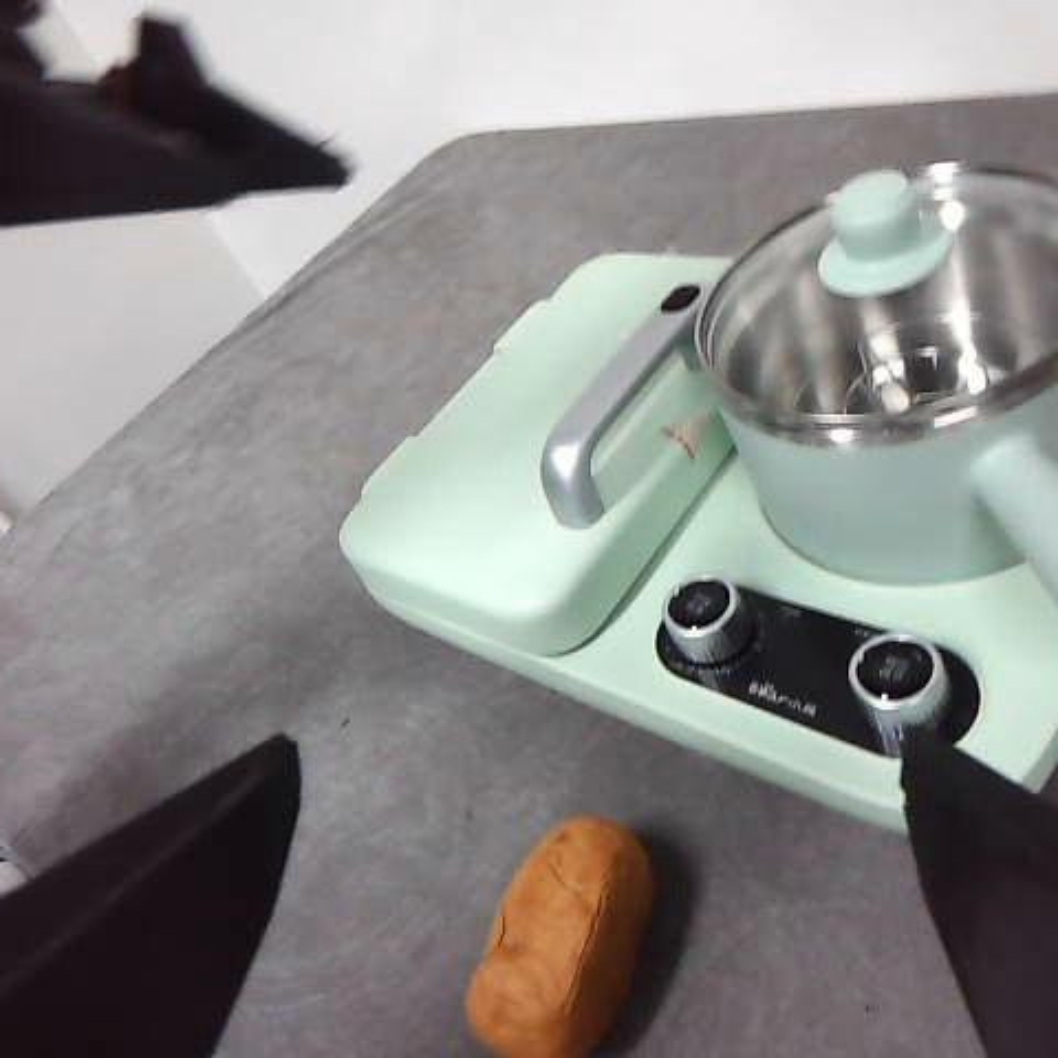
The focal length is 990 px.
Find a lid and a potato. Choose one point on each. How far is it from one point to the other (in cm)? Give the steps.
Lid: pixel (926, 298), depth ≈ 39.4 cm
Potato: pixel (549, 981), depth ≈ 35.8 cm
Gap across the image ≈ 29.3 cm
Depth gap = 39.4 - 35.8 = 3.6 cm
Distance = √(gap across the image² + depth gap²) = √(29.3² + 3.6²) = 29.5 cm
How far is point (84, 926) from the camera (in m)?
0.080
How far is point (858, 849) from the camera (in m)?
0.395
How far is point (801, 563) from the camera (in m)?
0.432
